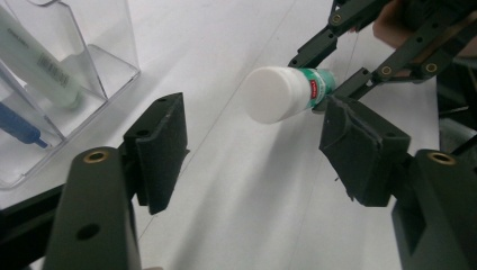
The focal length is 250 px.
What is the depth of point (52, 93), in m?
0.15
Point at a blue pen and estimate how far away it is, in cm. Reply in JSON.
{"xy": [15, 126], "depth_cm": 13.7}
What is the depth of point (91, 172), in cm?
7.0
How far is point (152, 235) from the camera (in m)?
0.15
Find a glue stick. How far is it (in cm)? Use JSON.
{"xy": [284, 90], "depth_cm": 11.6}
